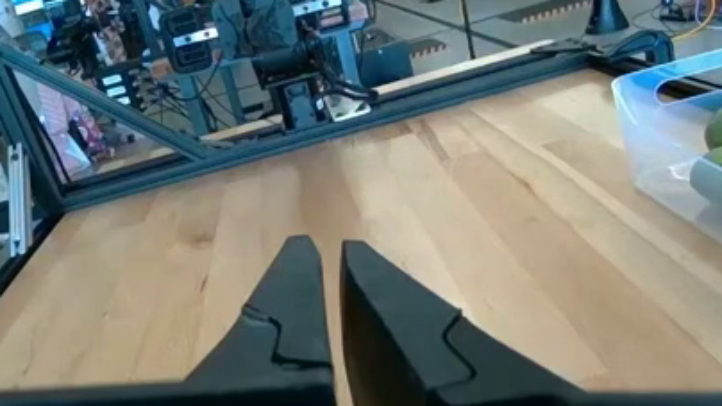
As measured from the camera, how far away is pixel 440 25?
4.207 metres

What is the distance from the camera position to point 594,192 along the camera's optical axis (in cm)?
48.6

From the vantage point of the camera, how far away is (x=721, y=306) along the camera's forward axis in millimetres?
356

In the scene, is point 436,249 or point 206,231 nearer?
point 436,249

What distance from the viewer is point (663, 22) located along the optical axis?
11.498 feet

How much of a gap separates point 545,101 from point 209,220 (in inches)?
15.83

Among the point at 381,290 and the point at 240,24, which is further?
the point at 240,24

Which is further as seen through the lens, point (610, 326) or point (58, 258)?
point (58, 258)

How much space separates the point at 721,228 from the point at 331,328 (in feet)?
0.827

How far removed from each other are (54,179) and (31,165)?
36 mm

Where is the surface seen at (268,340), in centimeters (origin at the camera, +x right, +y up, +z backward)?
(-1.1, -1.6, -6.7)

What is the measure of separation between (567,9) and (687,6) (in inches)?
27.55

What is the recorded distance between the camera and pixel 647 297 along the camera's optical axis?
37.3cm

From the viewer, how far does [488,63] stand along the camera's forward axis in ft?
2.692

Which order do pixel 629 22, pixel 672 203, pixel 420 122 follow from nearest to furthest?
pixel 672 203
pixel 420 122
pixel 629 22

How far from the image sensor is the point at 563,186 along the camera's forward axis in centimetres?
50.5

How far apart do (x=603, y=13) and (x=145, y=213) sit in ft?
11.521

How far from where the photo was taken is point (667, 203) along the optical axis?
1.452 feet

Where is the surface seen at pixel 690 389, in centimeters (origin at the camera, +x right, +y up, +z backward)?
(16.0, -9.1, -31.2)

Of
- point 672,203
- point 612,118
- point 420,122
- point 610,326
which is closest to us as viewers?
point 610,326

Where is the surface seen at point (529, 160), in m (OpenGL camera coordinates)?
(0.155, 0.041, -0.564)

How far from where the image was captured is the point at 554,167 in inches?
21.15

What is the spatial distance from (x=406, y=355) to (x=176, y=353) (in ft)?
1.241
